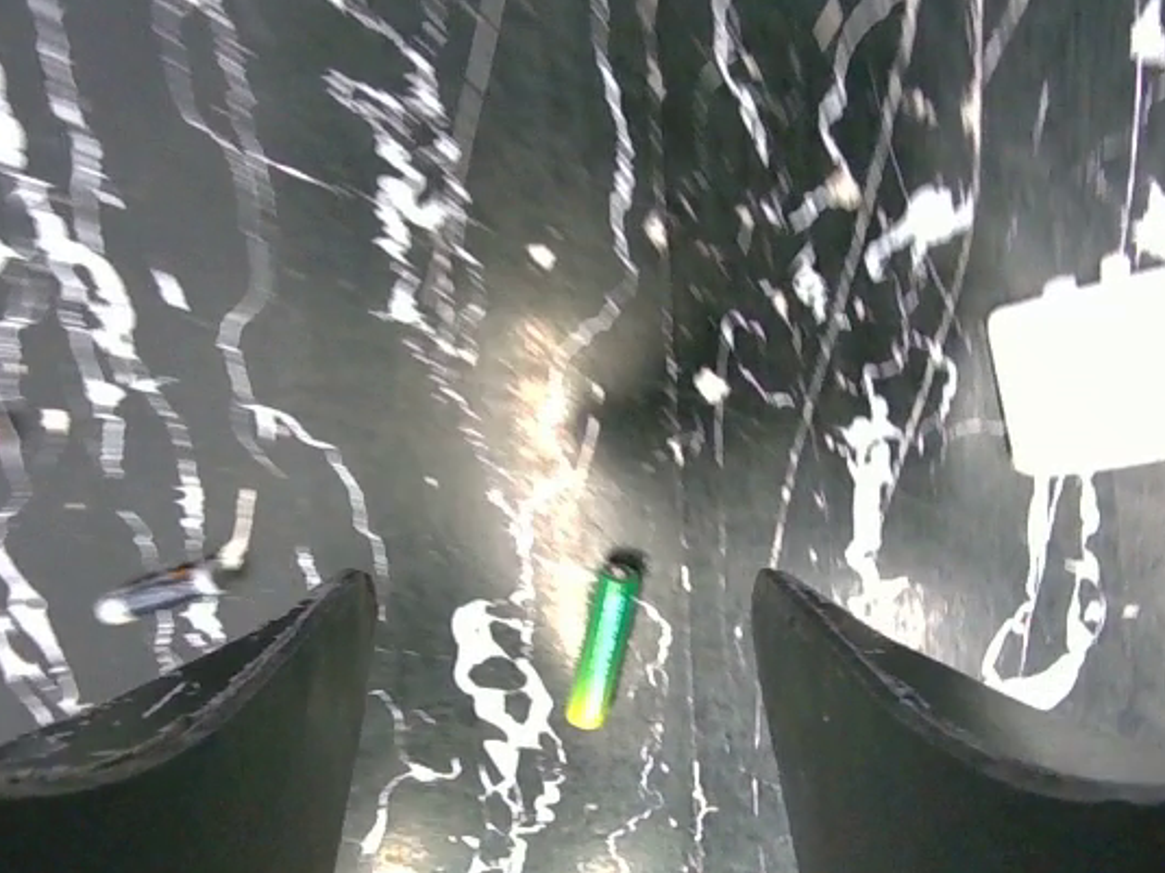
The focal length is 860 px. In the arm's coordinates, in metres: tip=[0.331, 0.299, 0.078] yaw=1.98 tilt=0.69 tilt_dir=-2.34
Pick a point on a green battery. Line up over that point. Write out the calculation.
Green battery: at (619, 582)
Going straight down, the gripper lands at: (648, 510)
Gap right in the image ≈ -0.006 m
Gap up in the image ≈ -0.016 m
Image right, in the arm's axes = (cos(yaw), sin(yaw)) = (cos(1.98), sin(1.98)) = (-0.398, 0.917)
Image up, in the arm's axes = (-sin(yaw), cos(yaw)) = (-0.917, -0.398)
Move = gap right * image right + gap up * image up = -0.006 * (-0.398, 0.917) + (-0.016) * (-0.917, -0.398) = (0.017, 0.001) m
Target = tip + move = (0.331, 0.299) + (0.017, 0.001) = (0.348, 0.300) m
Distance to move = sqrt(0.017^2 + 0.001^2) = 0.017 m
Lined up to begin with (within 0.02 m)? 0.017 < 0.02, so yes
